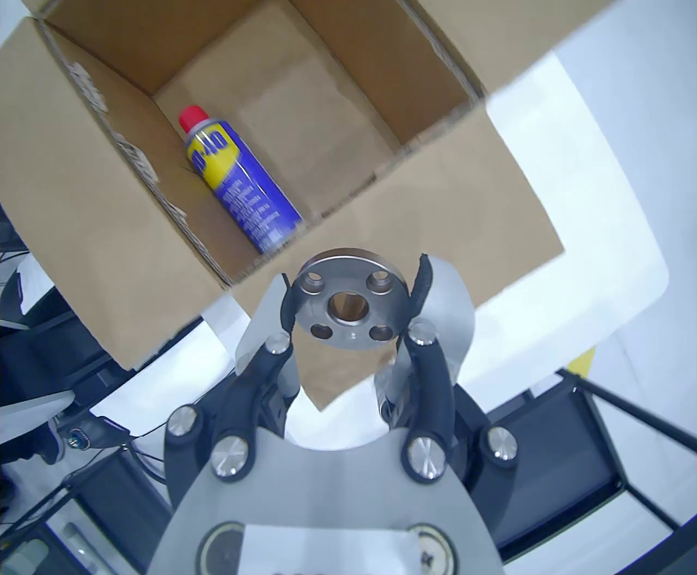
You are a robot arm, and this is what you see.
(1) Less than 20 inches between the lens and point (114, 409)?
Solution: no
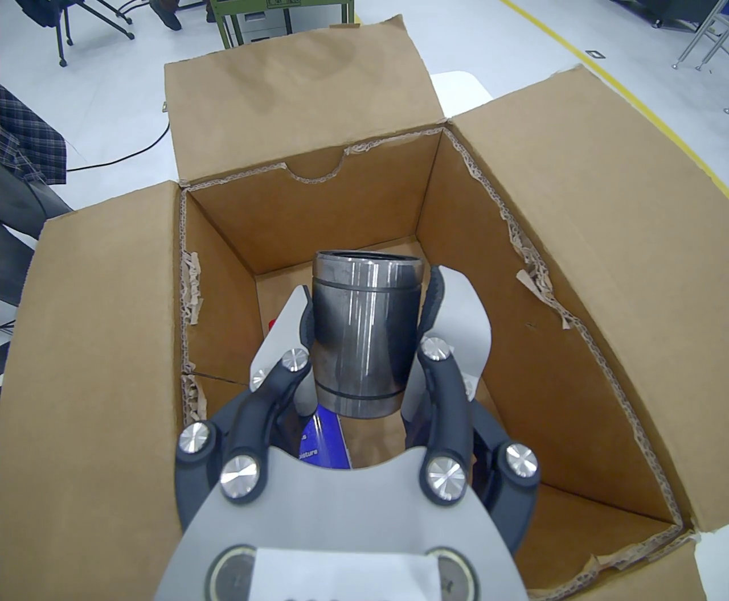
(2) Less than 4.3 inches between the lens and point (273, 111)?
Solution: no
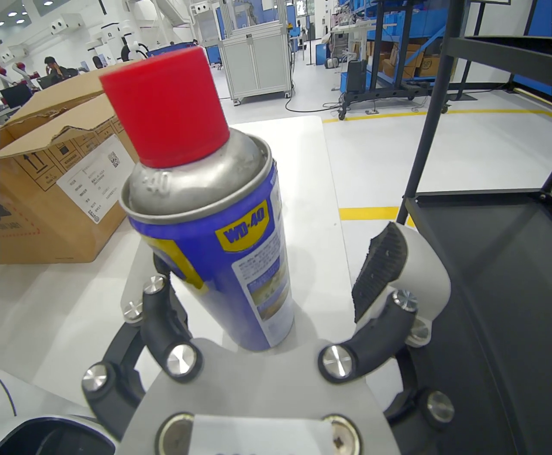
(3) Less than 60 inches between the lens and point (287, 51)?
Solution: no
